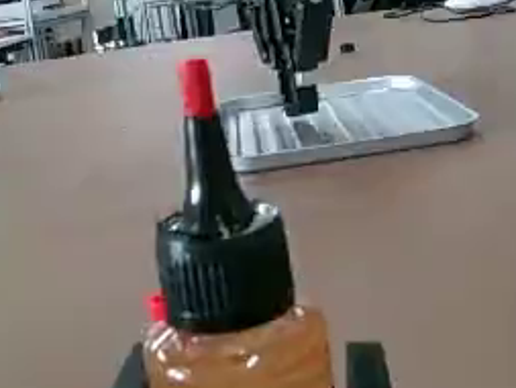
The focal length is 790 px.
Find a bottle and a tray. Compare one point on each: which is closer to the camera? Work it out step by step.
Bottle: pixel (241, 372), depth ≈ 12.2 cm
Tray: pixel (368, 117), depth ≈ 67.4 cm
Depths: 12.2 < 67.4
Closer to the camera: bottle
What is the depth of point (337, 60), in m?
1.088
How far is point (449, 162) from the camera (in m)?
0.523
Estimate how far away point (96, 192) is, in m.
0.564
